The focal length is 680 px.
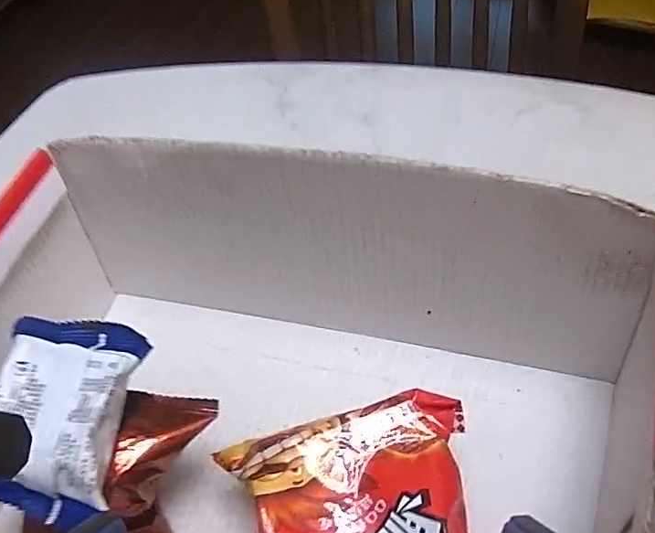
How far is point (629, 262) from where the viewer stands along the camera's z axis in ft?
0.82

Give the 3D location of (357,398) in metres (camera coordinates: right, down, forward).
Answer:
(0.014, 0.062, 0.317)

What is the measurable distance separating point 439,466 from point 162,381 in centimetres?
16.3

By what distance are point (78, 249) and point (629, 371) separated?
27.5 centimetres

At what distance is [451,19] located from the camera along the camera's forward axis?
6.859 ft

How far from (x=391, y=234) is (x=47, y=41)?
254.1 centimetres

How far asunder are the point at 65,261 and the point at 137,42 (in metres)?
2.14

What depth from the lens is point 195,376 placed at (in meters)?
0.34

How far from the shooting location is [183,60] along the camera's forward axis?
82.71 inches

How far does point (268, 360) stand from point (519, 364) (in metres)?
0.12

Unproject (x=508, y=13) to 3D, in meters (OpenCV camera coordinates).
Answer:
(0.582, -0.839, 2.067)

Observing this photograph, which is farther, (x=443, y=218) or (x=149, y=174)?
(x=149, y=174)

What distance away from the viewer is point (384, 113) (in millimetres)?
469

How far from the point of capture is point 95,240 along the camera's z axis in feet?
1.15

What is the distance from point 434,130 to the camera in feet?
1.48

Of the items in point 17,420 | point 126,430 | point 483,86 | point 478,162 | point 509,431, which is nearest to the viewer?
point 17,420

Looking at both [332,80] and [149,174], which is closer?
[149,174]

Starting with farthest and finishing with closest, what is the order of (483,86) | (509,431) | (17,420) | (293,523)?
(483,86), (509,431), (293,523), (17,420)

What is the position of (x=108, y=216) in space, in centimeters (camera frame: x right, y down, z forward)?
(-11.1, -2.7, 33.4)

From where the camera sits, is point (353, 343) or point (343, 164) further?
point (353, 343)

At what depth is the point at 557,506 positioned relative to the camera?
26.7cm

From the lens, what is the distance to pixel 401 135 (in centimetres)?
45.1

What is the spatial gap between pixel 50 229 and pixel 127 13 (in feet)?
7.98
